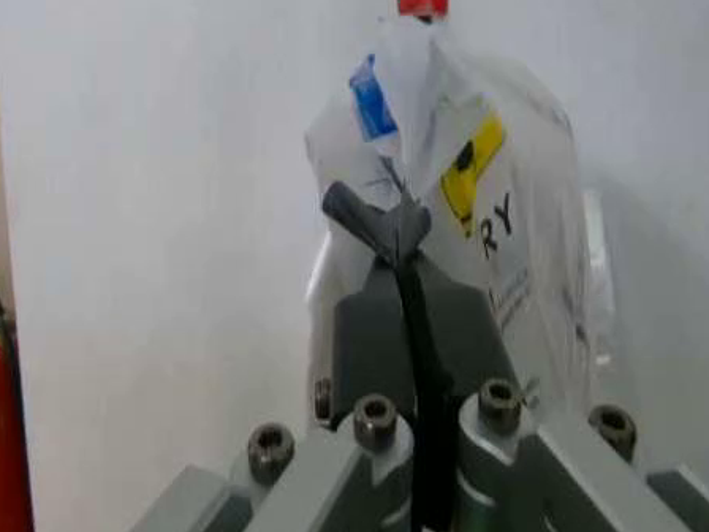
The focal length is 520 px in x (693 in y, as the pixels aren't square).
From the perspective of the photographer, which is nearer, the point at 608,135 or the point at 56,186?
the point at 608,135

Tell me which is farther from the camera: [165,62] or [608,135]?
[165,62]

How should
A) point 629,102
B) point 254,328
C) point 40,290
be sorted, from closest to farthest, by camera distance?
point 629,102 → point 254,328 → point 40,290

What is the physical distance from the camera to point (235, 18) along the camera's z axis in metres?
0.681

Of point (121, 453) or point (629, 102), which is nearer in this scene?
point (629, 102)

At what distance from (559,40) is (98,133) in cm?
66.3

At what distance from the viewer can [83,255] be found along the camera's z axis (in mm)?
817

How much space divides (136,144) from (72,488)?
17.64 inches

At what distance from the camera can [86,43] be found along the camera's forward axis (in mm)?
799

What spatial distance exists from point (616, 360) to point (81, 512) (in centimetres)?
81.6

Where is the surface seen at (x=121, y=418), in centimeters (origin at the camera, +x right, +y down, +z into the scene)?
(-36.3, 17.8, 79.1)

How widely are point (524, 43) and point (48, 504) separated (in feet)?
3.015

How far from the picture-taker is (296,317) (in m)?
0.655

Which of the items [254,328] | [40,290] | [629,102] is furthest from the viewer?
[40,290]

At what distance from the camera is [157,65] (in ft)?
2.427

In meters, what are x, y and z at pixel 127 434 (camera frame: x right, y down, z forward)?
(-0.351, 0.195, 0.786)

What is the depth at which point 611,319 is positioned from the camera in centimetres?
46.1

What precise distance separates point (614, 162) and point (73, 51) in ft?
2.581

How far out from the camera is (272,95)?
661 mm

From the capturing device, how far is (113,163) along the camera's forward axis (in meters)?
0.783

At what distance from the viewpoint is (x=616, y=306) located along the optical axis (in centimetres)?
50.3

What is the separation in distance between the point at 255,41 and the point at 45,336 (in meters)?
0.539

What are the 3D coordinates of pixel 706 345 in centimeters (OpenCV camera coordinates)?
(32.4, 5.5, 47.7)
